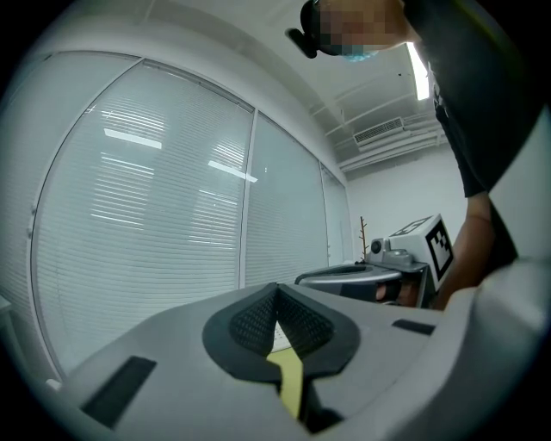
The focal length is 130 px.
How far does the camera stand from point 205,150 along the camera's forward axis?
0.663 m

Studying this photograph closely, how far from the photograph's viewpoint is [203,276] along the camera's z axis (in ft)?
1.873

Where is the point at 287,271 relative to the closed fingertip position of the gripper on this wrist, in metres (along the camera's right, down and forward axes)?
(0.088, 0.350, 0.865)

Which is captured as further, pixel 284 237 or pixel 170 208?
pixel 284 237

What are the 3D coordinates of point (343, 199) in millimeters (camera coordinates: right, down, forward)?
(1218, -379, 2184)

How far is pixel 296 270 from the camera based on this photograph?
1.044m

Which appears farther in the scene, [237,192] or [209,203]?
[237,192]

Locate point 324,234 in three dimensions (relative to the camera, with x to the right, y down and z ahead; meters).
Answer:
(0.563, 0.168, 1.455)

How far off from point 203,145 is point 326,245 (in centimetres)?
151.1

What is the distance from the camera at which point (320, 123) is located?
208.9cm

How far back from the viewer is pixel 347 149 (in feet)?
7.731

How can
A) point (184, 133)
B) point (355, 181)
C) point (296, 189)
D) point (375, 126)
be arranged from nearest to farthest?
point (184, 133)
point (296, 189)
point (375, 126)
point (355, 181)

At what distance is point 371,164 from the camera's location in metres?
2.221

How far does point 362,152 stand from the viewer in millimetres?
2013

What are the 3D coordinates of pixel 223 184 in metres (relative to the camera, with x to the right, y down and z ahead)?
(-0.309, -0.211, 0.724)

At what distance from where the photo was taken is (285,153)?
1.202 metres

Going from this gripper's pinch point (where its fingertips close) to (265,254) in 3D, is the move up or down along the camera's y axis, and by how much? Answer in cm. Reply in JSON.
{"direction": "down", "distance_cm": 17.8}

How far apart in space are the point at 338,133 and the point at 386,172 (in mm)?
1246

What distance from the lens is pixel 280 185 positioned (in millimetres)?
1070

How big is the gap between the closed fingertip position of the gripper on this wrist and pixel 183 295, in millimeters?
650

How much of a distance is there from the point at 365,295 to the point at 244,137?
1.109 meters

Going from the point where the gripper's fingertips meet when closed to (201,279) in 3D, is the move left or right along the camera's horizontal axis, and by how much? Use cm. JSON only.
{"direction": "left", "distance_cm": 37.5}

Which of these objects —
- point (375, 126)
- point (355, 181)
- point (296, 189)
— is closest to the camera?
point (296, 189)

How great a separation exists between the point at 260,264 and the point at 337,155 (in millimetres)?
2757

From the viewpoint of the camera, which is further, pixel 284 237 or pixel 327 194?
pixel 327 194

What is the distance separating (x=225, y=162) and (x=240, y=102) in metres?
0.690
